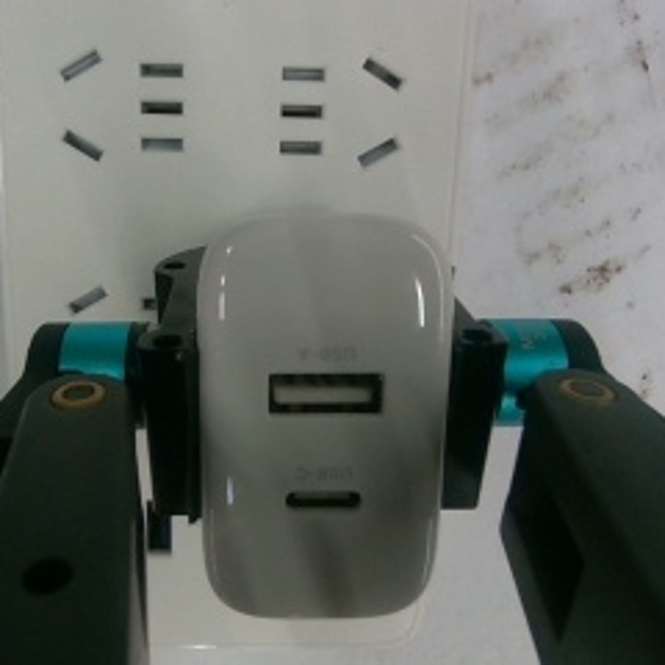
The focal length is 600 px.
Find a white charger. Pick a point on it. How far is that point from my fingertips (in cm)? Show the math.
Where the fingertips would meet: at (296, 366), depth: about 11.2 cm
White charger: at (320, 417), depth: about 8.5 cm
Forward = object depth - fingertip depth = 8.5 - 11.2 = -2.7 cm
Right of the fingertips: about 0.1 cm
Down from the fingertips: about 0.5 cm
Distance = sqrt(forward^2 + right^2 + down^2) = sqrt((-2.7)^2 + 0.1^2 + 0.5^2) = 2.7 cm
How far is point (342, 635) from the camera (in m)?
0.122
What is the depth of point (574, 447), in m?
0.065
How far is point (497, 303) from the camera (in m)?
0.146
